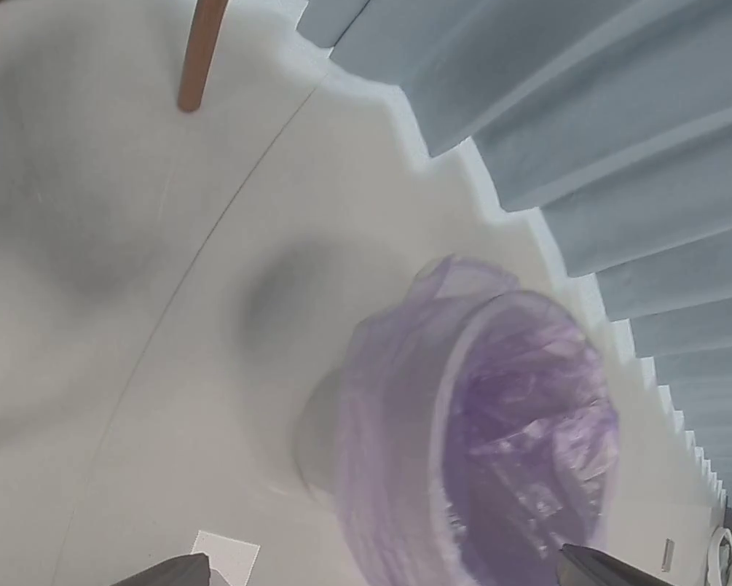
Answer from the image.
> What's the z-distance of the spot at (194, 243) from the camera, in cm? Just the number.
38.4
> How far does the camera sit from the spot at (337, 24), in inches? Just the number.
18.8
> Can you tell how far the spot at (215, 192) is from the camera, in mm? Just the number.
412
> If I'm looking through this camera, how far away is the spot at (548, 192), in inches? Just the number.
24.2
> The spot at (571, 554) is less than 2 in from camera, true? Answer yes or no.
no
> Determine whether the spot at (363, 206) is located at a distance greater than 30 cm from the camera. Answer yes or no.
yes
